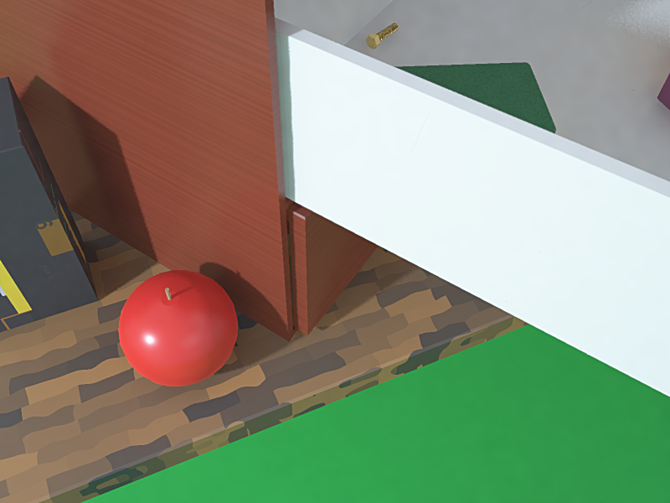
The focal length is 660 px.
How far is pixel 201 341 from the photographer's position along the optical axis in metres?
0.43

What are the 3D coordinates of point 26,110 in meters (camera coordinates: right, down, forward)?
(-0.224, -0.103, 0.482)

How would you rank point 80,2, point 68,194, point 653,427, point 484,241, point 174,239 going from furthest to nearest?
point 653,427 → point 68,194 → point 174,239 → point 80,2 → point 484,241

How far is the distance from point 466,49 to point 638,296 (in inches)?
9.83

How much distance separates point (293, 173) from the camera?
0.36 m

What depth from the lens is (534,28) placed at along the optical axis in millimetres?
485

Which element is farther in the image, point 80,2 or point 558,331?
point 80,2

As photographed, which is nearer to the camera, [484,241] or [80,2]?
[484,241]

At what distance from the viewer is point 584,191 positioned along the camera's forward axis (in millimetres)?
260

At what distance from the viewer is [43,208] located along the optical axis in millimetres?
424

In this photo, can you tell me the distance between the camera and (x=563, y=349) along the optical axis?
4.959 feet

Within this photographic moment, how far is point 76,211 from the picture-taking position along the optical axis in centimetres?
56.6

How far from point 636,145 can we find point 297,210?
0.705ft

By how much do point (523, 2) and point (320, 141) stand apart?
266 millimetres

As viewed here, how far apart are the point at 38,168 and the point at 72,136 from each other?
0.184 feet

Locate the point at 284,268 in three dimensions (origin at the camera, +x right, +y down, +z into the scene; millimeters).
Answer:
(-32, 11, 424)

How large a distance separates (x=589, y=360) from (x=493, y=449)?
12.71 inches

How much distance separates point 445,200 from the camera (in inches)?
12.19

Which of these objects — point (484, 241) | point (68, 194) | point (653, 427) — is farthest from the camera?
point (653, 427)

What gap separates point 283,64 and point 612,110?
0.24m

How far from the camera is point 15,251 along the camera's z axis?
442 millimetres

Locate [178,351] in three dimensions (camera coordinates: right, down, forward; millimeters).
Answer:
(-100, 64, 423)
